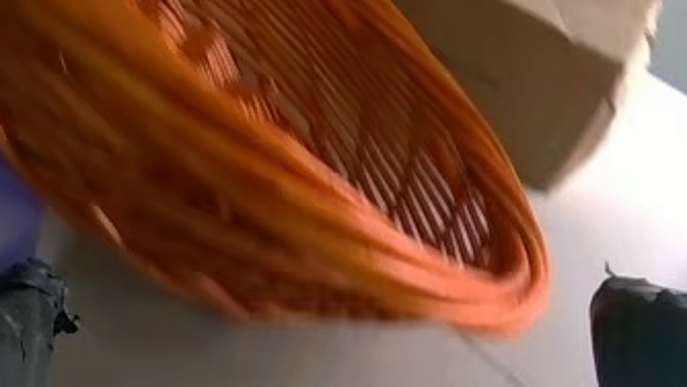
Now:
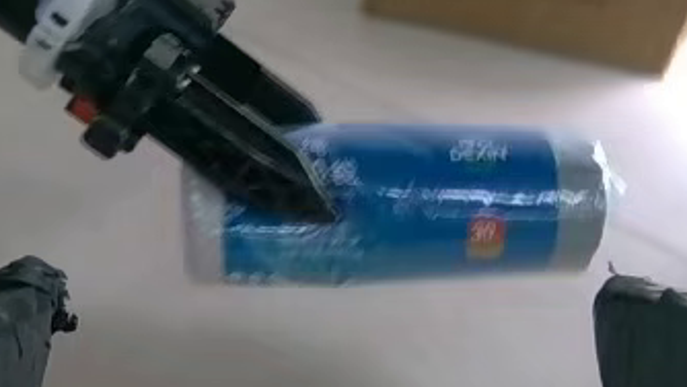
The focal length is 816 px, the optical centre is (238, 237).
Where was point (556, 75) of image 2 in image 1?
hidden
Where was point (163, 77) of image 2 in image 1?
moved
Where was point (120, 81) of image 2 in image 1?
moved
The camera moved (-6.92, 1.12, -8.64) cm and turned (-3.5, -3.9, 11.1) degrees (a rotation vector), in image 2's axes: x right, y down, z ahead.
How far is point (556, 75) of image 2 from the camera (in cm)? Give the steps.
In image 1: hidden, so can't triangulate
Depth ≈ 50.8 cm
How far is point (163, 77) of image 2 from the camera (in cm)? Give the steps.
In image 1: it moved, so can't triangulate
Depth ≈ 24.0 cm
